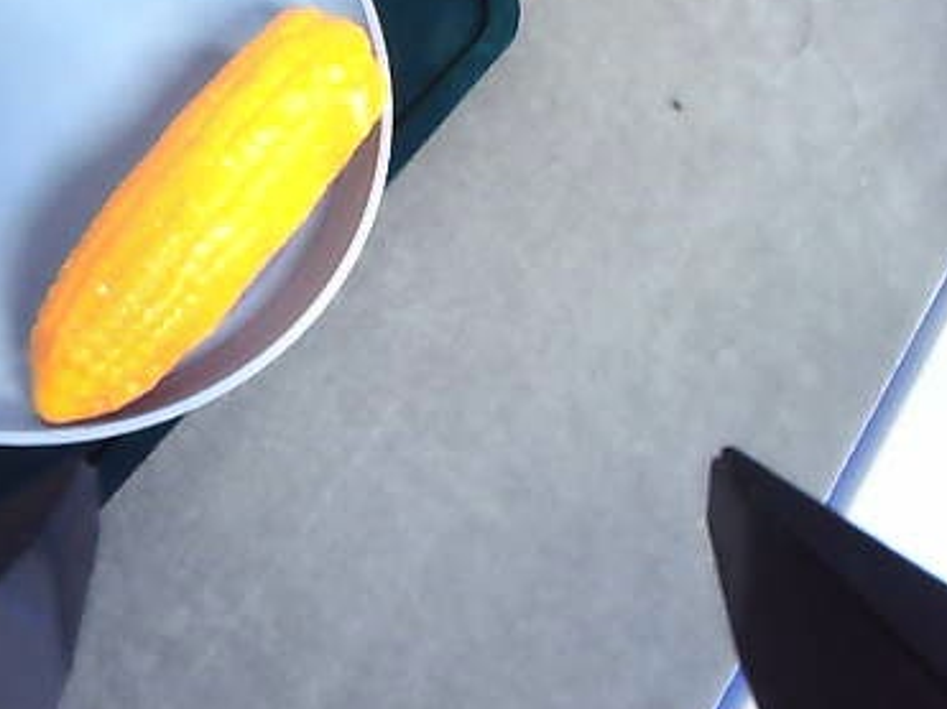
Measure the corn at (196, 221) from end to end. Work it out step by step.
True size ≈ 13.6 cm
Edge pixels: (38, 414), (357, 25)
Size in the image = √((357 - 38)² + (414 - 25)²) = 503 px
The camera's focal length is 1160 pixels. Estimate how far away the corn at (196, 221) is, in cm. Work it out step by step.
Distance = focal length × true size / size in the image = 1160 × 13.6 / 503 = 31.4 cm
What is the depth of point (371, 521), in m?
0.350
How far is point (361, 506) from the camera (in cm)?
35.0
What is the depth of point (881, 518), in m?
0.416
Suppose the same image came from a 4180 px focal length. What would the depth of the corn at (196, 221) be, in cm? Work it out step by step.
Distance = focal length × true size / size in the image = 4180 × 13.6 / 503 = 113.0 cm
